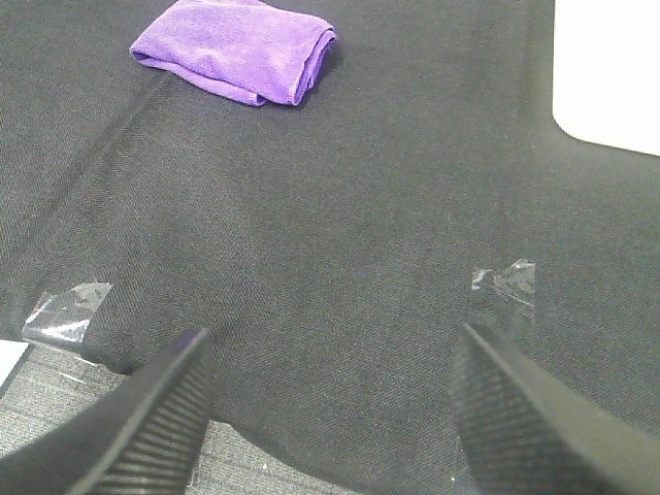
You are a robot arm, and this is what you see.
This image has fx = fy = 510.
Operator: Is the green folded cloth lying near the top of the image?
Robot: The folded cloth near the top of the image is purple, not green.
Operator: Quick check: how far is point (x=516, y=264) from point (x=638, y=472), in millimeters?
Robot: Approximately 342 mm
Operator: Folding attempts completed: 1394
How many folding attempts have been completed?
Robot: A total of 1394 folding attempts have been completed.
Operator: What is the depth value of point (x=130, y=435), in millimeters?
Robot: Approximately 75 mm
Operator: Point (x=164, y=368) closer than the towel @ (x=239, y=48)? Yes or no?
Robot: Yes
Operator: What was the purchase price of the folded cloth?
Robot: The photo cannot reveal that.
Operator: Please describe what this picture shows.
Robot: Two ridged gripper fingers point toward a dark fabric surface held with pieces of clear tape, on which a folded purple cloth and a partly visible white object rest.
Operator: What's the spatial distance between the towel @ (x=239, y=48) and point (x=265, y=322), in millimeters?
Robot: Approximately 281 mm
